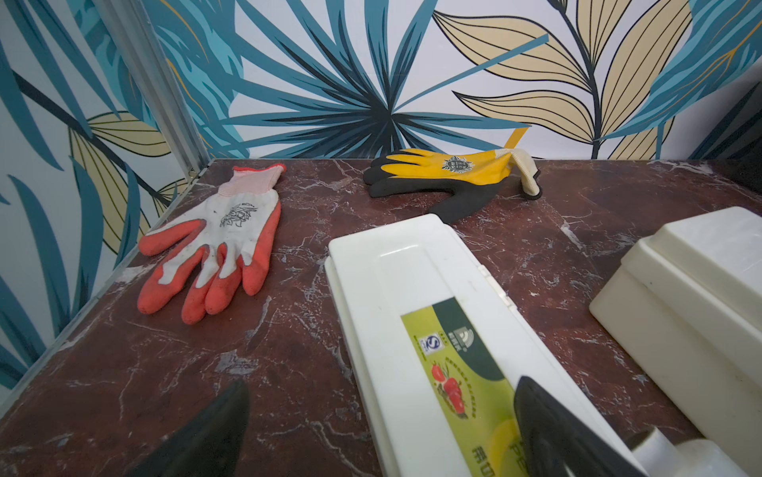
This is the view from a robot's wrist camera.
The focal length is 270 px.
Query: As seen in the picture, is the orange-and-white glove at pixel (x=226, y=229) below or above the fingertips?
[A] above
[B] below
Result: A
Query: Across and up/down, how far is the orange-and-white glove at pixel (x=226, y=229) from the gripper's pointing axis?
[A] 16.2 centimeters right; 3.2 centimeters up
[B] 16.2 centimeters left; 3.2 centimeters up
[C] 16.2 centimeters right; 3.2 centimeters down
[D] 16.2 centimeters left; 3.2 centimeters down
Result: D
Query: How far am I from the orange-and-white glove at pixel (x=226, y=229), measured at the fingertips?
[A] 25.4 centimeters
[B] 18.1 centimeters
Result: A
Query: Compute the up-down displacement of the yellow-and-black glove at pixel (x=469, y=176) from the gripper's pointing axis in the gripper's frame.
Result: 0.6 centimeters up
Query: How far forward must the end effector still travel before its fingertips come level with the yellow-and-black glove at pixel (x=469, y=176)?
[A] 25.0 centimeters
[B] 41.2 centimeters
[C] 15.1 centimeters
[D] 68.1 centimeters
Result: A
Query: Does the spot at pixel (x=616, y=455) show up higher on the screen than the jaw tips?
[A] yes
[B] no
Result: B
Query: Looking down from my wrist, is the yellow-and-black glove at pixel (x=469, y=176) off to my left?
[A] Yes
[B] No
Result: B
